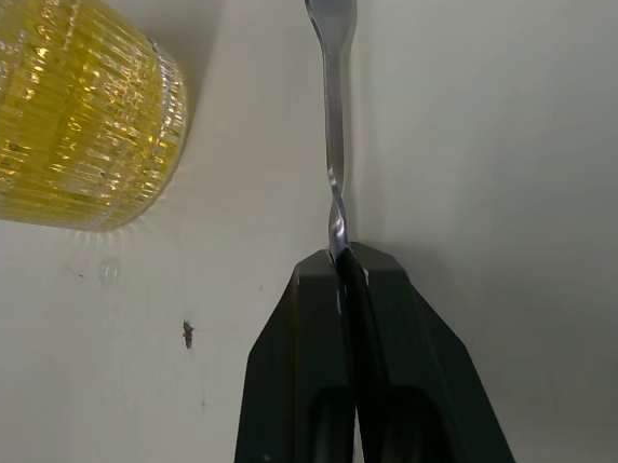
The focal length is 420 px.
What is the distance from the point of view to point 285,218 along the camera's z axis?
11.4 centimetres

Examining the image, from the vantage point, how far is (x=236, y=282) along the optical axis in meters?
0.12

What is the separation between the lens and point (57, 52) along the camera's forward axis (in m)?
0.10

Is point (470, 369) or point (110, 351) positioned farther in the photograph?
point (110, 351)

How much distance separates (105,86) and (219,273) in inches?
2.30

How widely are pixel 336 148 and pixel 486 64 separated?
4.1cm

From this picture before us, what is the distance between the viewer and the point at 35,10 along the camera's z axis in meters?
0.09

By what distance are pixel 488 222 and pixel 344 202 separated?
1.33 inches

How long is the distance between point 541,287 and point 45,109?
0.12 metres

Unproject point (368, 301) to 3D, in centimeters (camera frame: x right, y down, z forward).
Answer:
(1.0, 1.2, 7.1)

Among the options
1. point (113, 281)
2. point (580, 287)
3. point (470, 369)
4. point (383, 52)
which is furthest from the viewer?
point (113, 281)

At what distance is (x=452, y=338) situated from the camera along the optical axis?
68 millimetres

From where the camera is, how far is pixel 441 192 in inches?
3.91

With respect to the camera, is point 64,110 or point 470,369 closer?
point 470,369

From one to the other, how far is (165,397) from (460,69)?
120 millimetres

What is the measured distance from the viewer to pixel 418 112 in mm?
104

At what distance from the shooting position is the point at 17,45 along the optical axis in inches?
3.46

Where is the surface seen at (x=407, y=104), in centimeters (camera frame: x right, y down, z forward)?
(2.4, -3.2, 10.5)

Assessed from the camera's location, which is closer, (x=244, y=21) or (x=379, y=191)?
(x=379, y=191)

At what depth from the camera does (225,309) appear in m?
0.12

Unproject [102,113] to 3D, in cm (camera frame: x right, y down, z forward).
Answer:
(-5.4, -3.1, 10.9)

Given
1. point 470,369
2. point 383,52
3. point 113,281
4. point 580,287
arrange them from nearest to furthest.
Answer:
point 470,369 < point 580,287 < point 383,52 < point 113,281
